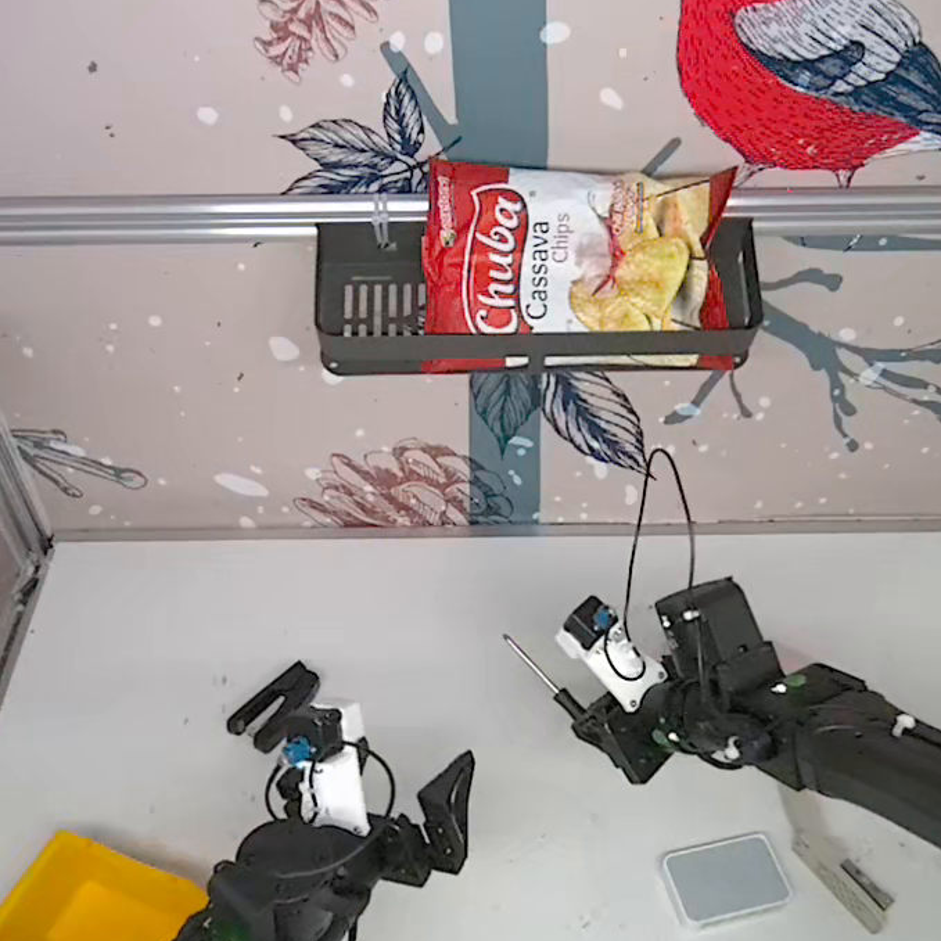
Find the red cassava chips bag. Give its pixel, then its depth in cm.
(510, 248), 89.0 cm
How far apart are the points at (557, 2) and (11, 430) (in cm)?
73.9
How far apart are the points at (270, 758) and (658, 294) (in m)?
0.583
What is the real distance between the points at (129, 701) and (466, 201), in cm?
61.5
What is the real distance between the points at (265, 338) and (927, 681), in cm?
80.1
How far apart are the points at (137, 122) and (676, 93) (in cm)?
48.6
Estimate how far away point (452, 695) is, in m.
1.080
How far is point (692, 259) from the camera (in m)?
0.883
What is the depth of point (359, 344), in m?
0.942
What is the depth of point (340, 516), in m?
1.257
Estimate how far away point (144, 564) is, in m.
1.229
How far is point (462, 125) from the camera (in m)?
0.915
